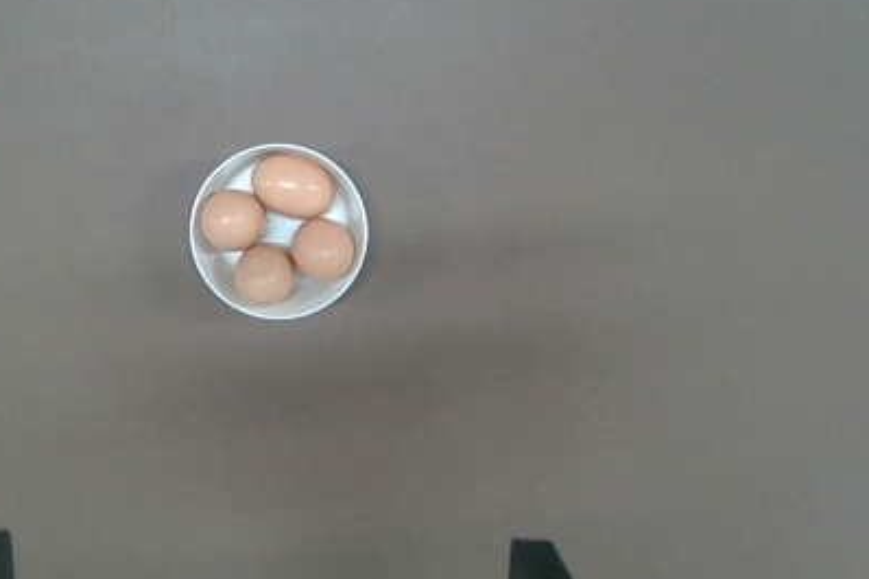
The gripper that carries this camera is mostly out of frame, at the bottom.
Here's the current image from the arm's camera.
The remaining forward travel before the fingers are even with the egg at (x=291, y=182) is 41.1 centimeters.
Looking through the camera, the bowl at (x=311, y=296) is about 58.3 centimeters away.
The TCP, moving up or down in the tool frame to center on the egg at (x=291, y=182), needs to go 5.8 centimeters up.
